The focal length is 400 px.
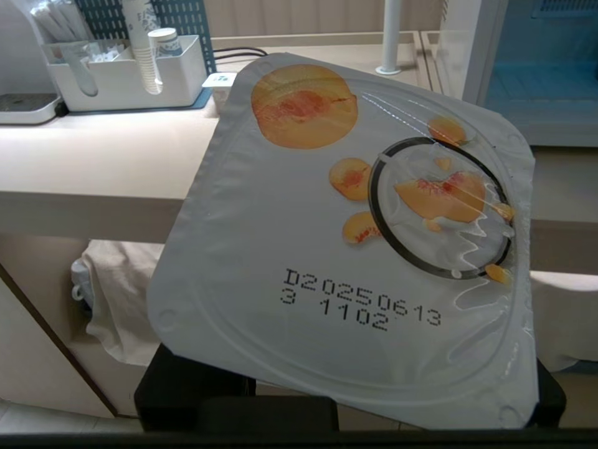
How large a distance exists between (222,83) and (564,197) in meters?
0.58

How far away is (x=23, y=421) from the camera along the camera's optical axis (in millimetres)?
1265

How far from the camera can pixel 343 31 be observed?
1058 millimetres

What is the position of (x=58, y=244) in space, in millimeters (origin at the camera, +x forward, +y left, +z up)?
(935, 565, -46)

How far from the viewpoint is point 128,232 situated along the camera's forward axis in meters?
0.65

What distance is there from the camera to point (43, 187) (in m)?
0.64

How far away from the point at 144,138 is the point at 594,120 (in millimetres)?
721

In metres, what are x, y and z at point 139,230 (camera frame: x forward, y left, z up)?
(0.643, 0.256, -0.009)

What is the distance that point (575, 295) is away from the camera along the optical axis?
0.74 m

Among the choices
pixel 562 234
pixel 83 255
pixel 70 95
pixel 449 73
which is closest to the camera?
pixel 562 234

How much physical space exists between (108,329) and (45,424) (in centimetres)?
55.0

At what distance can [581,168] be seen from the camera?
572mm

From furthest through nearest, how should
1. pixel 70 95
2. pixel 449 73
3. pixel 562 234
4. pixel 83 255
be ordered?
pixel 83 255 > pixel 70 95 > pixel 449 73 > pixel 562 234

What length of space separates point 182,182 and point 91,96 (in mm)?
380

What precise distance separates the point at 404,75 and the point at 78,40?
67.1cm

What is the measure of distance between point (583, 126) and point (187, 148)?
23.83 inches

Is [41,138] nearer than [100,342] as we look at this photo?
Yes

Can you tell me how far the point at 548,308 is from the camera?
29.85 inches

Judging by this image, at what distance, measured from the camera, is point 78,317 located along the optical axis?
40.03 inches

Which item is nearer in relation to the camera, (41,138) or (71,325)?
(41,138)

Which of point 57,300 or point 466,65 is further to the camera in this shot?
point 57,300

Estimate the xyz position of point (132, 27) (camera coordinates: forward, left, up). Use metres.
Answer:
(0.793, 0.329, 0.389)

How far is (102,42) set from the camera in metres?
0.81
